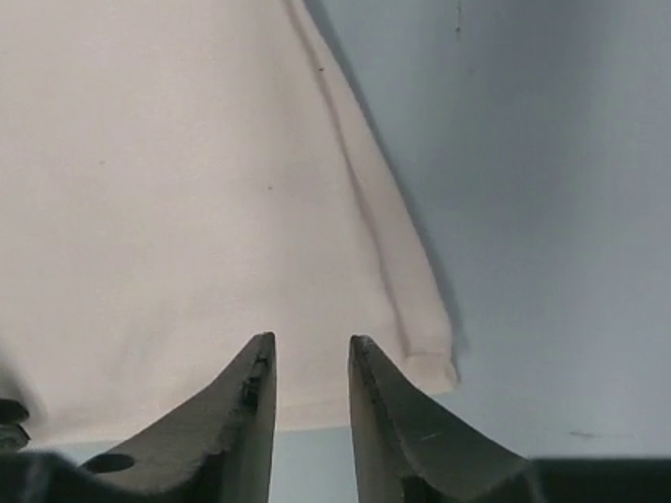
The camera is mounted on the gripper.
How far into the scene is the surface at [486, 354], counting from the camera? 7.4 inches
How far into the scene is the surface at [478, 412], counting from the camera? 7.7 inches
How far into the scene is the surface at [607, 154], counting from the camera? 6.1 inches
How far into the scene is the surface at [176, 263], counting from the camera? 8.8 inches
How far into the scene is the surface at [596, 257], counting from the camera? 6.5 inches
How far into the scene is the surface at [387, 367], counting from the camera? 4.6 inches
